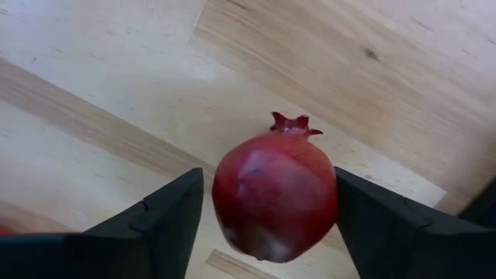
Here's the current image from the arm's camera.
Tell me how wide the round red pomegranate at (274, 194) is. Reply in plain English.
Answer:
A grasp on the round red pomegranate at (274, 194) requires a jaw opening of about 45 mm.
